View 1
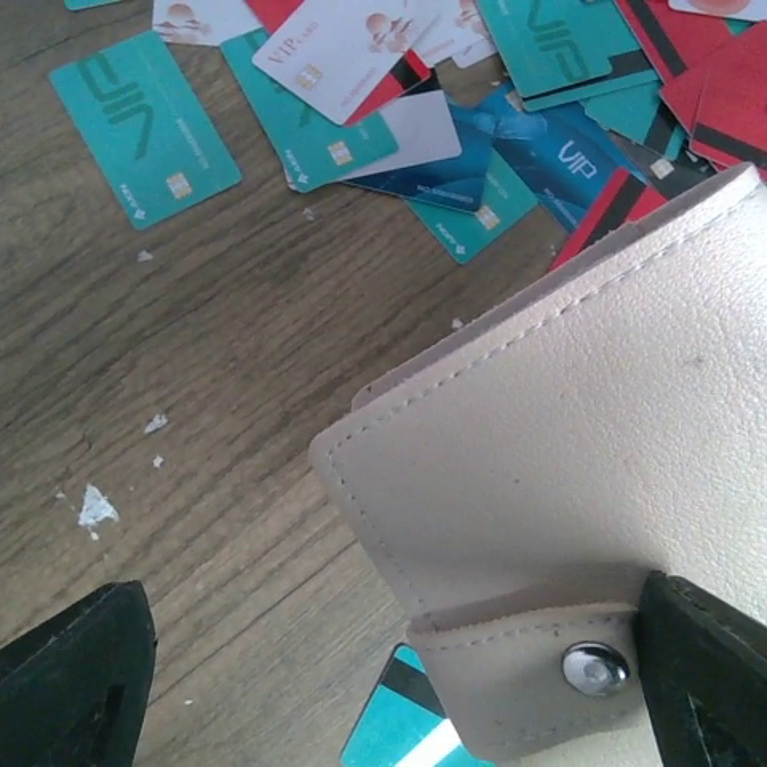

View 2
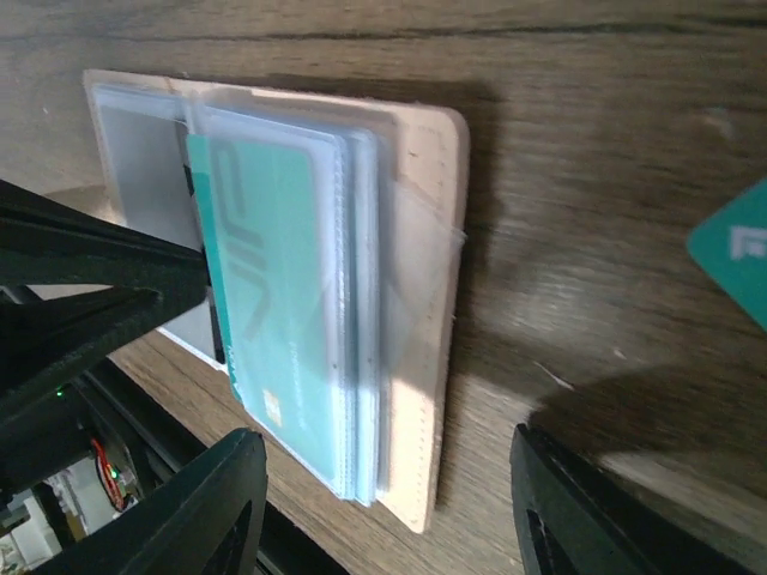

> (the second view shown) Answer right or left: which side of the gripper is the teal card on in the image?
left
